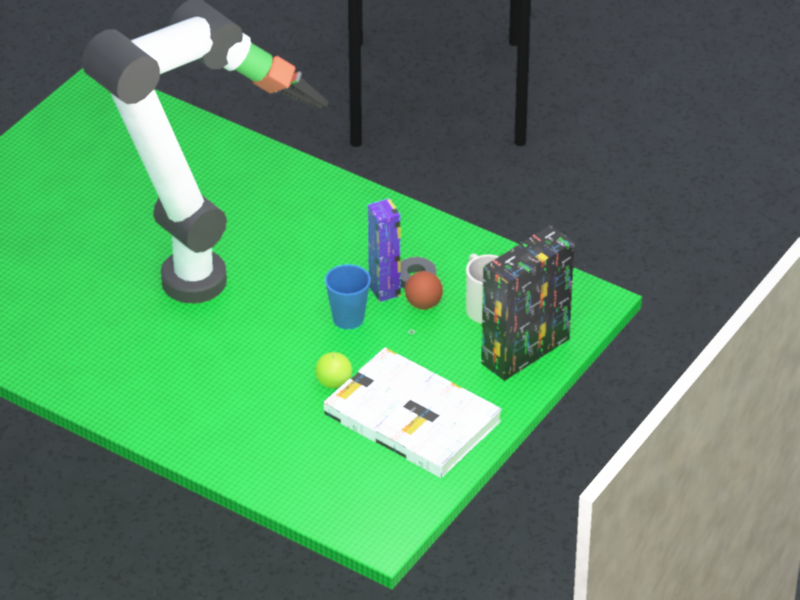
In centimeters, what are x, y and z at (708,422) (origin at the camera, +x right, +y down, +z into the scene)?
(47.7, 18.9, 450.9)

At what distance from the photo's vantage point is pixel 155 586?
5749 mm

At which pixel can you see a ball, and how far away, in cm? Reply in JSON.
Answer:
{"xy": [423, 290], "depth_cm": 500.9}

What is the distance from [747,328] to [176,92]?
8.809 feet

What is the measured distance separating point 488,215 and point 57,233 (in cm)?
159.1

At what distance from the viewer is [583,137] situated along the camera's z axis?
677.7 centimetres

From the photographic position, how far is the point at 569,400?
20.122 feet

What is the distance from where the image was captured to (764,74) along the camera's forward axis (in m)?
6.951

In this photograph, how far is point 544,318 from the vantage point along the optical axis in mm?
4906

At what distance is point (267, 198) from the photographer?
17.309 feet

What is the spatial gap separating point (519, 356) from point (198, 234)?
0.584 metres

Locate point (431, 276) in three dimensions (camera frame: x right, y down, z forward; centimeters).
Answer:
(5.4, -4.0, 502.3)

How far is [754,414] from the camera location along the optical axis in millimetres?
4697

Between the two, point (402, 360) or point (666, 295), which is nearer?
point (402, 360)

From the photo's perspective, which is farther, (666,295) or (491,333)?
(666,295)

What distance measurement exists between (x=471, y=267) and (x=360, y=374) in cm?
28.8

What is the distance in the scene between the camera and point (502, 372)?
4.913 metres

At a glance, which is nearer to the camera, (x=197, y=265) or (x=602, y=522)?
(x=602, y=522)
